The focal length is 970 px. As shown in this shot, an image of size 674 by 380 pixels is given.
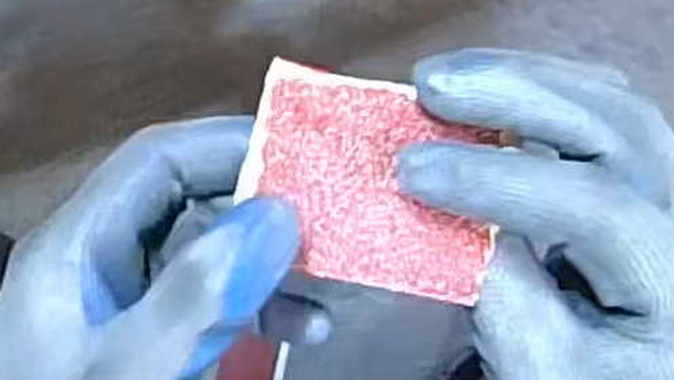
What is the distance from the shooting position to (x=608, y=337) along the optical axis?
0.957 ft

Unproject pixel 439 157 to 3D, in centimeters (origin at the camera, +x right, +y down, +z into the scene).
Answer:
(2.8, -0.9, 27.5)

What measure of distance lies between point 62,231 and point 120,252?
1.8 cm

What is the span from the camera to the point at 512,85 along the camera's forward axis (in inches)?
10.98

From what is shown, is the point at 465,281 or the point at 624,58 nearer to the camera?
the point at 465,281

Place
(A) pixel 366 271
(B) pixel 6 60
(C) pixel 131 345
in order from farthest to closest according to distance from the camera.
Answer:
(B) pixel 6 60
(A) pixel 366 271
(C) pixel 131 345

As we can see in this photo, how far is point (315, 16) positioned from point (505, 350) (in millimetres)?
671

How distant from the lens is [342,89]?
294mm

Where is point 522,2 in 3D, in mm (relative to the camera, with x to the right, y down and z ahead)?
(172, -176, 939)

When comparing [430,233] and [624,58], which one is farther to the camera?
[624,58]

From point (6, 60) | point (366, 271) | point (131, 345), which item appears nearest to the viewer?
point (131, 345)

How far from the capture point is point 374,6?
934 millimetres

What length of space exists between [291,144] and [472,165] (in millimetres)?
55

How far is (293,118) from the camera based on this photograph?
29.4 centimetres

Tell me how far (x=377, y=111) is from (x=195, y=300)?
0.264ft

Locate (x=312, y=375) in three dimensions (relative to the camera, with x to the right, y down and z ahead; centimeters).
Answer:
(-2.1, 15.8, 83.2)

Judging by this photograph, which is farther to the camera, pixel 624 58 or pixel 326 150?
pixel 624 58

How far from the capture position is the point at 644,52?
939 millimetres

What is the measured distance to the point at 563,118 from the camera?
277mm

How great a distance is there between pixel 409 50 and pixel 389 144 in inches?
24.64

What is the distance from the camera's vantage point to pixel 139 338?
26.2 centimetres

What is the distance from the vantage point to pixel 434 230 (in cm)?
29.5

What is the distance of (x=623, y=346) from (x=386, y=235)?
74 mm
